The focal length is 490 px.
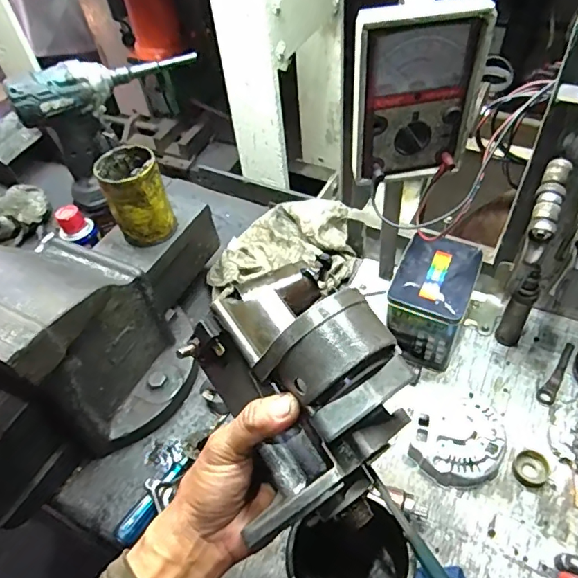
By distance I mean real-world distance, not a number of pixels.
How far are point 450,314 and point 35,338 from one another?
0.438 m

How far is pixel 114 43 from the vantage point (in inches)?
57.54

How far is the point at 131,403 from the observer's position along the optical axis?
668 mm

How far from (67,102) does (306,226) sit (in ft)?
1.278

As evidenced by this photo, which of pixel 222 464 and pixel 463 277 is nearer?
pixel 222 464

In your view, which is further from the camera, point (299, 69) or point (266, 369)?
point (299, 69)

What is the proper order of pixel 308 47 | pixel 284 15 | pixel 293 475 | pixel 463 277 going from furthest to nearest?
pixel 308 47
pixel 284 15
pixel 463 277
pixel 293 475

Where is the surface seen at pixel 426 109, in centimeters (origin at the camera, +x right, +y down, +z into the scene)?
(14.0, -18.4, 50.0)

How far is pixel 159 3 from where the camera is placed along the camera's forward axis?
3.473 feet

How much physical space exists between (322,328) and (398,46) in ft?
0.987

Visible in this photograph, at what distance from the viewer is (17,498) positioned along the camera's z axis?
57.9cm

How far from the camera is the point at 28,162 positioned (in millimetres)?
1009

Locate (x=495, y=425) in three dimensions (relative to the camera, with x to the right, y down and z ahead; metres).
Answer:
(0.248, 0.163, 0.584)

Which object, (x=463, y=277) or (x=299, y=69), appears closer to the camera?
(x=463, y=277)

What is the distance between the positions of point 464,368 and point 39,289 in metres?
0.529

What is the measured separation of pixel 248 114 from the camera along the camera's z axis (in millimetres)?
957

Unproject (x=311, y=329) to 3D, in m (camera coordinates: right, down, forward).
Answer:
(0.014, 0.025, 0.298)

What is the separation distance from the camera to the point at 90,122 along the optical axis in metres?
0.698

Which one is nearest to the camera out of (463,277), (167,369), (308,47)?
(463,277)

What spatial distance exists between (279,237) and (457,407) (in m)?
0.419

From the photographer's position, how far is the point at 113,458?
65.7cm

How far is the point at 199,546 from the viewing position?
333mm

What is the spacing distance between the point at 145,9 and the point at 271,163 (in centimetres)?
43.9
